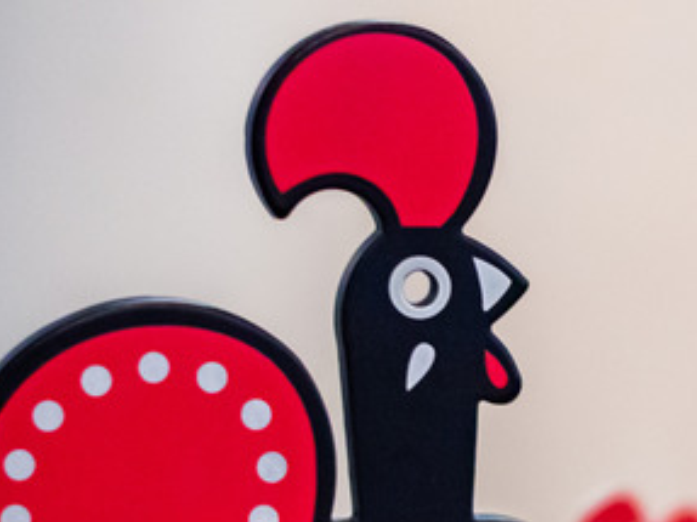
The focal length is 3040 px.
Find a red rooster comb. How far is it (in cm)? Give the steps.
Pixel: (375, 125)
Opposite edges: (253, 110), (496, 139)
Size in the image = √((496 - 253)² + (139 - 110)²) = 245 px
True size ≈ 3.5 cm
Distance from the camera = focal length × true size / size in the image = 3040 × 3.5 / 245 = 43.4 cm
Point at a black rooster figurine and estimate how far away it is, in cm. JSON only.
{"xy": [256, 506], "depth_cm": 44.2}
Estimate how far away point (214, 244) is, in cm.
49.5
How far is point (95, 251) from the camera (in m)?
0.48
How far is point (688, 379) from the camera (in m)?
0.62
